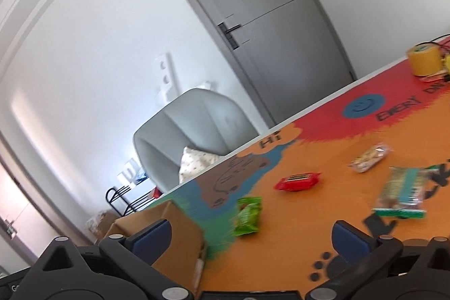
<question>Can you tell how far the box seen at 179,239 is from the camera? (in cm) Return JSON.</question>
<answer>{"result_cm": 31.7}</answer>
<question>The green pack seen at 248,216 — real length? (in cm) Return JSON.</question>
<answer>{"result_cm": 5.6}</answer>
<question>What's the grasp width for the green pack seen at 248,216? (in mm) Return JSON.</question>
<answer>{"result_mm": 33}</answer>
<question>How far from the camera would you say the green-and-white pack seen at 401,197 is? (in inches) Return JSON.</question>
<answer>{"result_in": 9.2}</answer>
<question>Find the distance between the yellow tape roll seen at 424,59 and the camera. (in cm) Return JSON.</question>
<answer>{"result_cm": 39.5}</answer>
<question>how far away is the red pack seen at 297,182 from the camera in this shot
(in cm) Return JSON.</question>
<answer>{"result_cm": 36.4}</answer>
